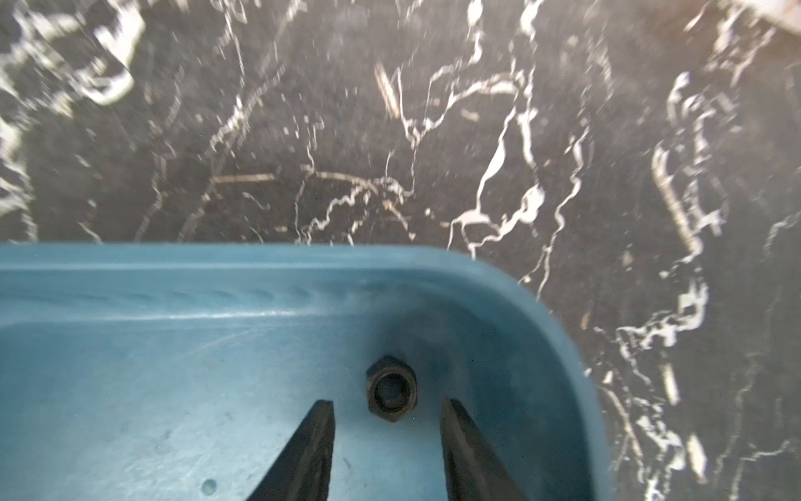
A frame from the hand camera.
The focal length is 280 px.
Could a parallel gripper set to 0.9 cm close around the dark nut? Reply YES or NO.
NO
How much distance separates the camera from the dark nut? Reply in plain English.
From the lens, the dark nut is about 12.3 cm away.
